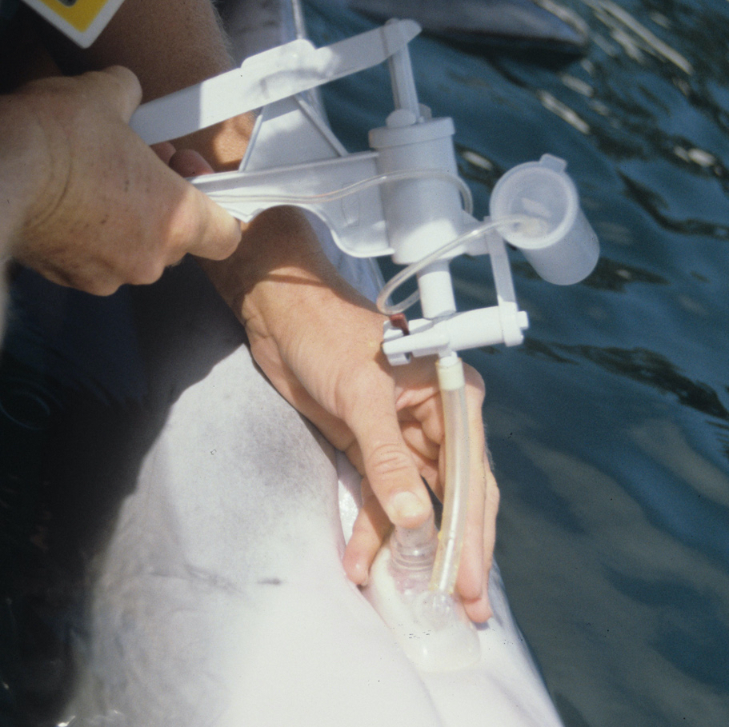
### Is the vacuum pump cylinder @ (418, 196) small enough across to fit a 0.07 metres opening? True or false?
True.

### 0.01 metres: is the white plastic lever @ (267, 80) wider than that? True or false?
True.

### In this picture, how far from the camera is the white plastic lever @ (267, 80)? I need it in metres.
0.64 metres.

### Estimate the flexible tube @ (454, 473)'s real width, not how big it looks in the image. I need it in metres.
0.01 metres.

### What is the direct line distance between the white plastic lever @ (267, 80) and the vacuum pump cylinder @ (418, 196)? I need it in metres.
0.09 metres.

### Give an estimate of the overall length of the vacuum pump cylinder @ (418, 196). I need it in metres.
0.07 metres.

